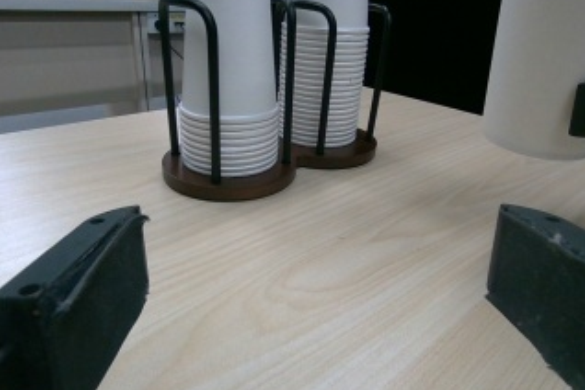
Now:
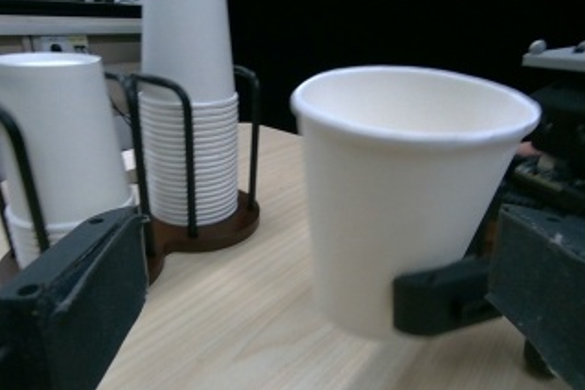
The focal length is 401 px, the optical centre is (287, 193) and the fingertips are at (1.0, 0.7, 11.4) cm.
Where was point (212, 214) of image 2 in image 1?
[337, 137]
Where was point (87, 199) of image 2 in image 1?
[250, 99]
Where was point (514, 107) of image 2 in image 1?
out of view
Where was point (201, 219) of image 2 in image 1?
[328, 141]
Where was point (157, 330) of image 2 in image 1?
[300, 216]
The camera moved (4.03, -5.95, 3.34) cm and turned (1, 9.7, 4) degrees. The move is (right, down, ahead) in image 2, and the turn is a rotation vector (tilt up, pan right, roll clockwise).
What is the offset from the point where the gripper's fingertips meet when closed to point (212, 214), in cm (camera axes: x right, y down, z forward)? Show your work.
In image 1: (337, 137)
Lens distortion: small
With the camera's turn undone = (337, 137) rotated by (-1, -9.7, -4) degrees = (265, 143)
Parallax in y = 143 − 214 = -71 px
Pixels from centre = 143 − 193 = -50 px
Depth = (focal length × move down − pixels from centre × move ahead) / parallax = (401 × (-5.95) − (-50) × 3.34) / (-71) = (-2385.95 − (-167)) / (-71) = -2218.95 / (-71) = 31.3 cm
Right of the camera = (x − centre x) × depth / focal length = (212 − 287) × 31.3 / 401 = -5.9 cm
Down from the camera = (y − centre y) × depth / focal length = (214 − 193) × 31.3 / 401 = 1.6 cm
Offset = (right, down, depth) − fingertips = (-5.9, 1.6, 31.3) − (1.0, 0.7, 11.4) = (-6.9, 0.9, 19.9) cm
Would the fingertips close on that exact spot? no
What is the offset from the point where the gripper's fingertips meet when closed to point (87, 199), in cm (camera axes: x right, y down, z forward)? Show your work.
In image 1: (250, 99)
Lens distortion: small
With the camera's turn undone = (250, 99) rotated by (-1, -9.7, -4) degrees = (174, 109)
Parallax in y = 109 − 199 = -90 px
Pixels from centre = 109 − 193 = -84 px
Depth = (focal length × move down − pixels from centre × move ahead) / parallax = (401 × (-5.95) − (-84) × 3.34) / (-90) = (-2385.95 − (-280.56)) / (-90) = -2105.39 / (-90) = 23.4 cm
Right of the camera = (x − centre x) × depth / focal length = (87 − 287) × 23.4 / 401 = -11.7 cm
Down from the camera = (y − centre y) × depth / focal length = (199 − 193) × 23.4 / 401 = 0.4 cm
Offset = (right, down, depth) − fingertips = (-11.7, 0.4, 23.4) − (1.0, 0.7, 11.4) = (-12.7, -0.3, 12.0) cm
Would the fingertips close on that exact spot? no
